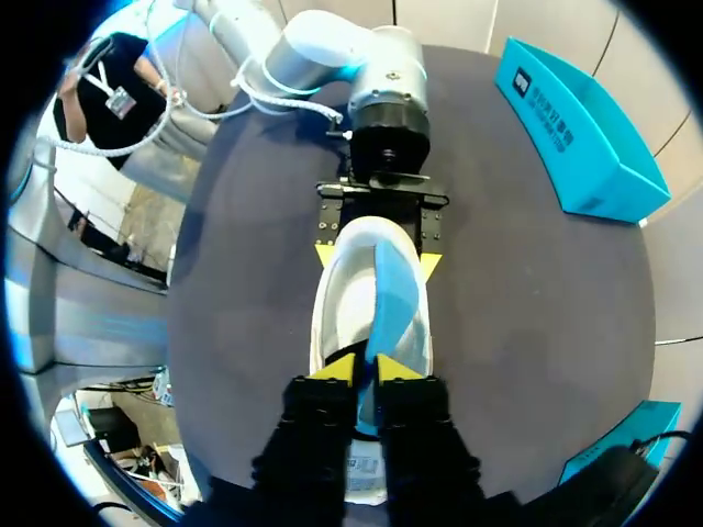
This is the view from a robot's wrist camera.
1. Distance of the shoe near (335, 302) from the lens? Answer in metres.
0.172
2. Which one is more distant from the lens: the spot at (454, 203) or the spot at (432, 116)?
spot at (432, 116)
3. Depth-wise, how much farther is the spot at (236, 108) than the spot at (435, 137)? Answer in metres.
0.080
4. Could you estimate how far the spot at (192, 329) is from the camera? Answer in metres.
0.263
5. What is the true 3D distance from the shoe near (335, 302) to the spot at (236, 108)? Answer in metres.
0.539
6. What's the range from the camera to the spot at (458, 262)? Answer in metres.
0.253
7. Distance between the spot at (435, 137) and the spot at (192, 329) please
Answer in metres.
0.466
